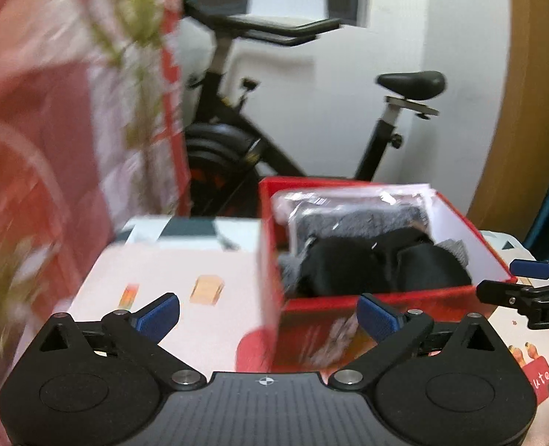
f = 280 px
**how far past the point at (349, 229) is the point at (188, 59), depth-wise
A: 262cm
B: 89cm
C: 153cm
D: 52cm**
D

**Judge whether the point at (151, 129) lies more than 90cm away from the camera.
A: Yes
B: No**
B

**What is the depth value of the point at (387, 254)?
A: 114cm
B: 31cm
C: 16cm
D: 60cm**
B

**Could you check which is nearer to the camera, the point at (451, 156) or the point at (293, 94)?
A: the point at (293, 94)
B: the point at (451, 156)**
B

**Can you measure the point at (426, 342) to the point at (293, 94)?
A: 31cm
B: 58cm
C: 108cm**
C

**What's the range from the camera to the point at (426, 342)?
A: 30cm
B: 15cm
C: 59cm
D: 8cm**
D

